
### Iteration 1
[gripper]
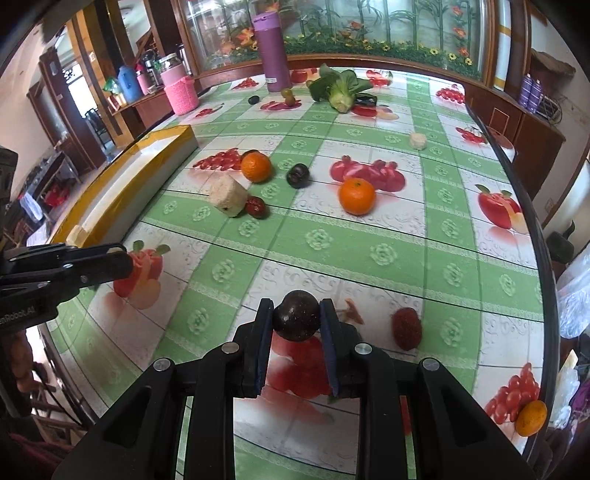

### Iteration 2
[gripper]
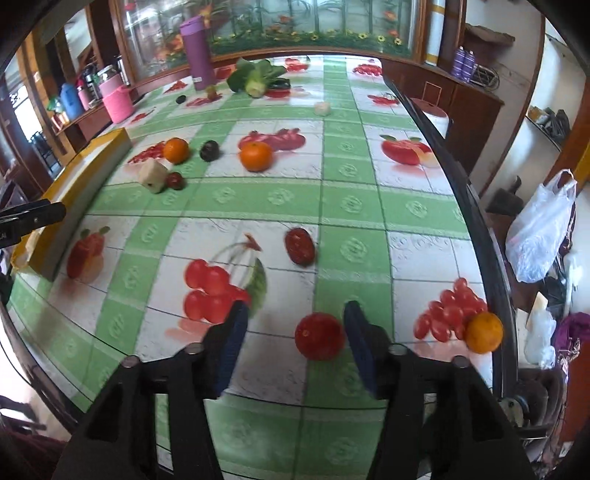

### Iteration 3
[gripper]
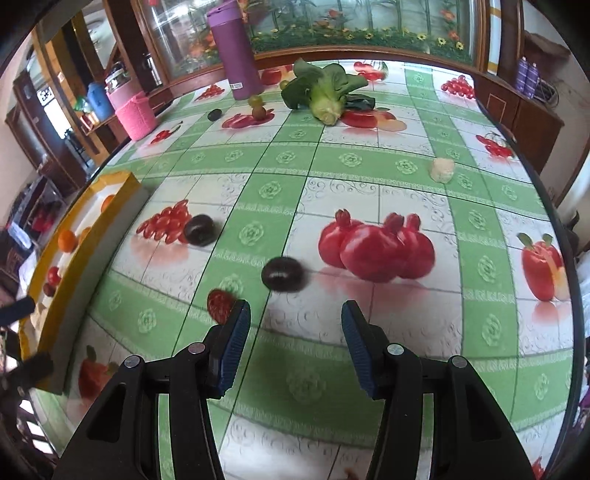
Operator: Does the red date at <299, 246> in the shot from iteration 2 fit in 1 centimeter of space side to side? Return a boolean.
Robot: False
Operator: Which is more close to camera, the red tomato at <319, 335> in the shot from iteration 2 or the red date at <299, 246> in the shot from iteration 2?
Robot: It's the red tomato.
